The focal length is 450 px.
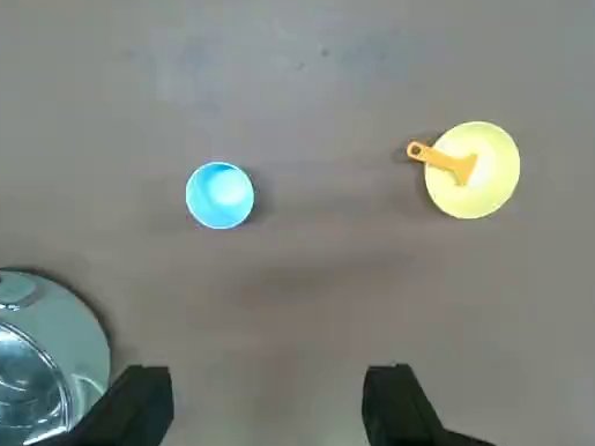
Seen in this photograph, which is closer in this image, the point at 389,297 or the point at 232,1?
the point at 232,1

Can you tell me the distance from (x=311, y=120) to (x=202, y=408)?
447mm

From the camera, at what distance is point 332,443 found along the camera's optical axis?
2.239ft

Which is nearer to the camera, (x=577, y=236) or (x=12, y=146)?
(x=12, y=146)

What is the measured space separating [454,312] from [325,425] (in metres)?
0.261

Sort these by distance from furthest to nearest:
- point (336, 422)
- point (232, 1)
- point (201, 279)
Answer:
point (336, 422), point (201, 279), point (232, 1)

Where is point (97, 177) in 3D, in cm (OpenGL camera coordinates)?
(-25.9, 5.9, -57.9)

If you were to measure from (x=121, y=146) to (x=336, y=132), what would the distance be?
0.274 m

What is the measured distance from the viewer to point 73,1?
20.92 inches

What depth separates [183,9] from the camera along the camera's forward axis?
0.538 meters

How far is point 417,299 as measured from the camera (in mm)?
632

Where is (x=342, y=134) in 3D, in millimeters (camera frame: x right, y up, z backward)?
(58, 113, -577)

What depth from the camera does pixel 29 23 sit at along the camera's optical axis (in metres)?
0.535

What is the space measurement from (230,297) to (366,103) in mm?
318

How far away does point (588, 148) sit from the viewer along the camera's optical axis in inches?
23.22

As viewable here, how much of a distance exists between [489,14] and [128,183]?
0.499 meters

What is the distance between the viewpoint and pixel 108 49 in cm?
54.4

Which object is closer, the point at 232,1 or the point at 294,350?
the point at 232,1

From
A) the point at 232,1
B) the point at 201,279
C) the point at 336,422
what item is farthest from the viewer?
the point at 336,422

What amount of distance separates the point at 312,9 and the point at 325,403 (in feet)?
1.787

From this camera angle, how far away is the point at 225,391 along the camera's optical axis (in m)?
0.656

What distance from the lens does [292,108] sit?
0.567 metres

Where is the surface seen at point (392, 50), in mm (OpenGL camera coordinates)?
(117, 213, -555)
